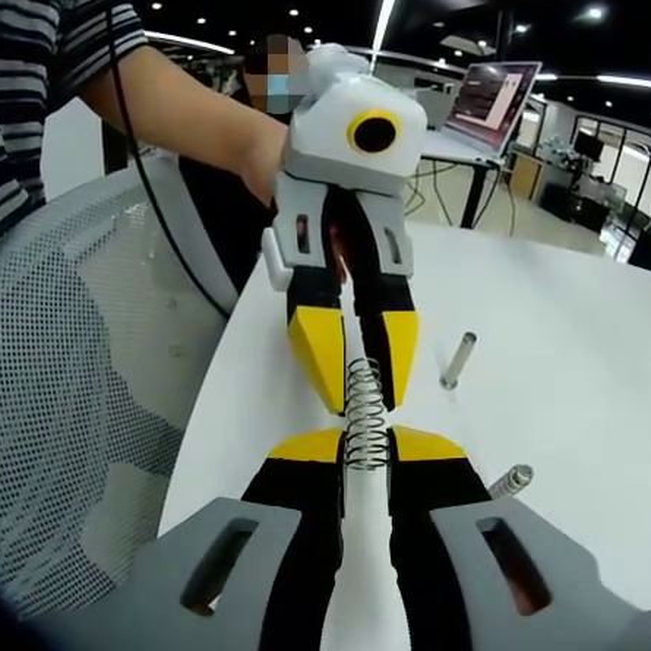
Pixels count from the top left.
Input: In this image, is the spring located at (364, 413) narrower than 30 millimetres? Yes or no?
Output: yes
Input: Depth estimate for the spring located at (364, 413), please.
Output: 127 millimetres
